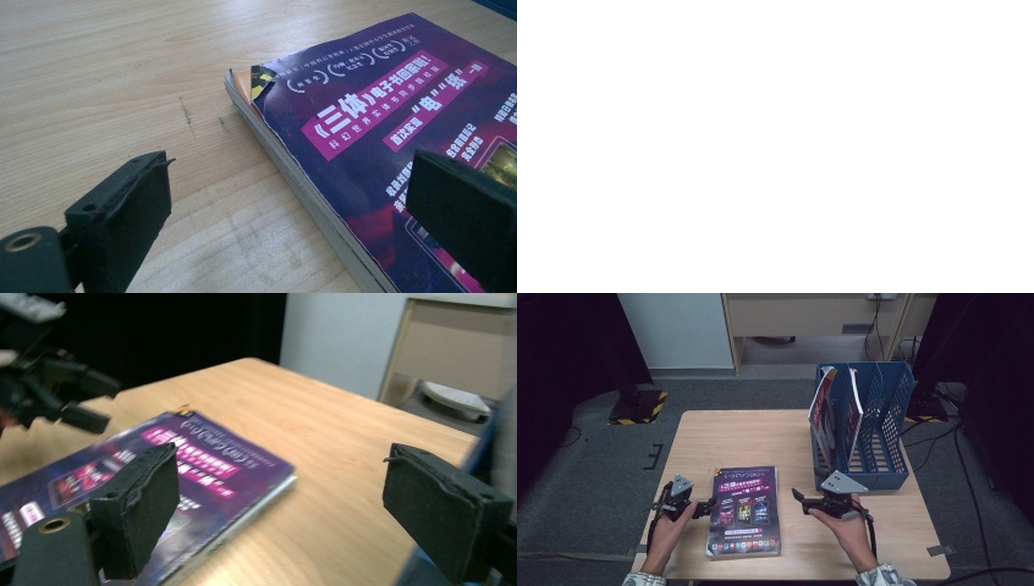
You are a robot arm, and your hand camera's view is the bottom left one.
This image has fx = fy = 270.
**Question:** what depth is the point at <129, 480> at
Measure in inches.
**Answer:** 2.8

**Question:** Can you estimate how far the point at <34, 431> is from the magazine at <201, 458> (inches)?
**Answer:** 10.4

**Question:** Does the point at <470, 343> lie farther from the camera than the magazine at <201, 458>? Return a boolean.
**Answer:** true

